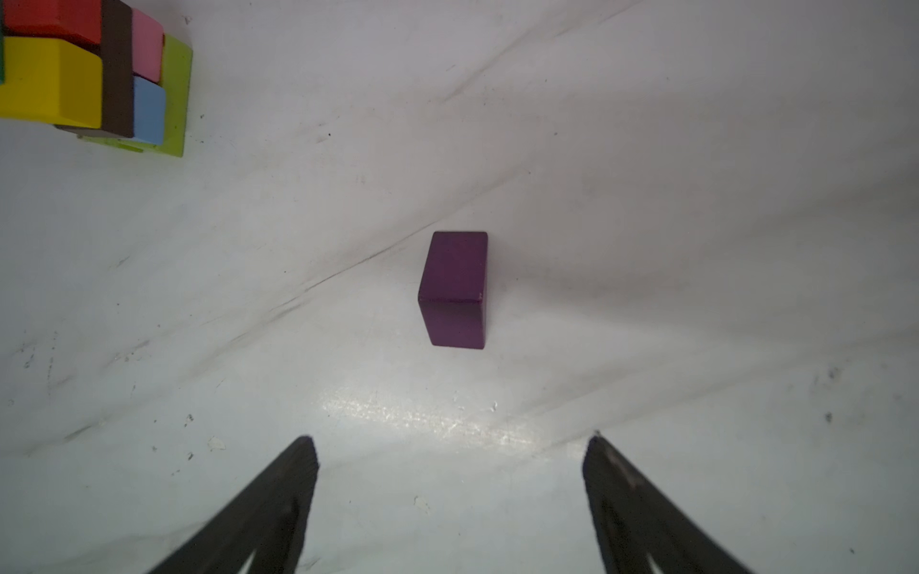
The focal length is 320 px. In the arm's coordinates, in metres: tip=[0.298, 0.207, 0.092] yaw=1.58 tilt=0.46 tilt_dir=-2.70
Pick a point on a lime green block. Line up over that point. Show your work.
Lime green block: pixel (177, 52)
Where the gripper would land: (475, 364)
Error right in the picture ~ -0.170 m
Error up in the picture ~ 0.164 m
Picture right, in the arm's axes = (cos(yaw), sin(yaw)) = (cos(1.58), sin(1.58)) = (-0.009, 1.000)
Picture up, in the arm's axes = (-sin(yaw), cos(yaw)) = (-1.000, -0.009)
Move = error right * picture right + error up * picture up = -0.170 * (-0.009, 1.000) + 0.164 * (-1.000, -0.009) = (-0.162, -0.171) m
New position = tip + move = (0.298, 0.207) + (-0.162, -0.171) = (0.136, 0.036) m
Distance to move = sqrt((-0.162)**2 + (-0.171)**2) = 0.236 m
Already lined up (within 0.02 m)? 0.236 >= 0.02, so no
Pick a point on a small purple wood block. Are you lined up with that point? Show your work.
Small purple wood block: pixel (451, 292)
Where the gripper would land: (475, 364)
Error right in the picture ~ -0.008 m
Error up in the picture ~ 0.040 m
Picture right, in the arm's axes = (cos(yaw), sin(yaw)) = (cos(1.58), sin(1.58)) = (-0.009, 1.000)
Picture up, in the arm's axes = (-sin(yaw), cos(yaw)) = (-1.000, -0.009)
Move = error right * picture right + error up * picture up = -0.008 * (-0.009, 1.000) + 0.040 * (-1.000, -0.009) = (-0.040, -0.008) m
New position = tip + move = (0.298, 0.207) + (-0.040, -0.008) = (0.258, 0.199) m
Distance to move = sqrt((-0.040)**2 + (-0.008)**2) = 0.041 m
Lined up (within 0.02 m)? 0.041 >= 0.02, so no
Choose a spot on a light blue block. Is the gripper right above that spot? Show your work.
Light blue block: pixel (148, 92)
Where the gripper would land: (475, 364)
Error right in the picture ~ -0.172 m
Error up in the picture ~ 0.136 m
Picture right, in the arm's axes = (cos(yaw), sin(yaw)) = (cos(1.58), sin(1.58)) = (-0.009, 1.000)
Picture up, in the arm's axes = (-sin(yaw), cos(yaw)) = (-1.000, -0.009)
Move = error right * picture right + error up * picture up = -0.172 * (-0.009, 1.000) + 0.136 * (-1.000, -0.009) = (-0.134, -0.173) m
New position = tip + move = (0.298, 0.207) + (-0.134, -0.173) = (0.164, 0.034) m
Distance to move = sqrt((-0.134)**2 + (-0.173)**2) = 0.219 m
Lined up (within 0.02 m)? 0.219 >= 0.02, so no
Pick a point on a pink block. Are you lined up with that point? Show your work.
Pink block: pixel (148, 30)
Where the gripper would land: (475, 364)
Error right in the picture ~ -0.169 m
Error up in the picture ~ 0.166 m
Picture right, in the arm's axes = (cos(yaw), sin(yaw)) = (cos(1.58), sin(1.58)) = (-0.009, 1.000)
Picture up, in the arm's axes = (-sin(yaw), cos(yaw)) = (-1.000, -0.009)
Move = error right * picture right + error up * picture up = -0.169 * (-0.009, 1.000) + 0.166 * (-1.000, -0.009) = (-0.164, -0.170) m
New position = tip + move = (0.298, 0.207) + (-0.164, -0.170) = (0.134, 0.037) m
Distance to move = sqrt((-0.164)**2 + (-0.170)**2) = 0.236 m
Lined up (within 0.02 m)? 0.236 >= 0.02, so no
